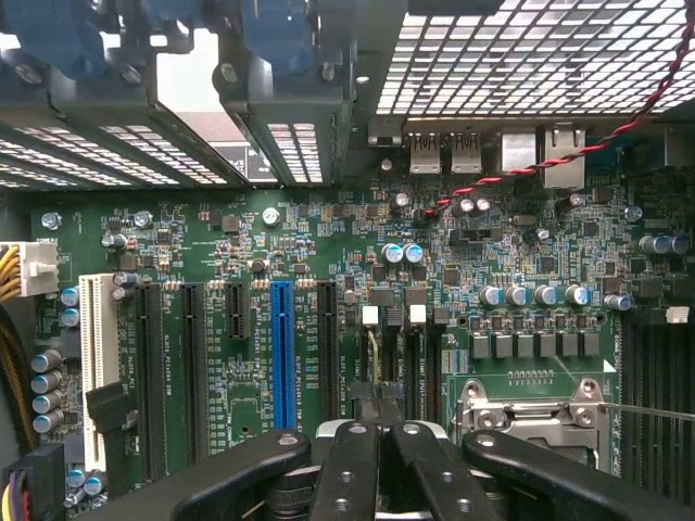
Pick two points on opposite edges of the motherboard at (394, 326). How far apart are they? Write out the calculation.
Physical size: about 27.2 cm
Opposite edges: (38, 341), (619, 317)
Apparent size = sqrt((619 - 38)^2 + (341 - 317)^2) = 581 px
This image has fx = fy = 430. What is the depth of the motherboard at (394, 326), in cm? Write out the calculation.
Distance from the camera = focal length * physical size / apparent size = 430 * 27.2 / 581 = 20.1 cm
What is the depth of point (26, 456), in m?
0.18
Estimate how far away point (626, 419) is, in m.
0.20
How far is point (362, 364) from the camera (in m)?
0.20
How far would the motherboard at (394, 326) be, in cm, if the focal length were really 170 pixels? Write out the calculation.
Distance from the camera = focal length * physical size / apparent size = 170 * 27.2 / 581 = 8.0 cm
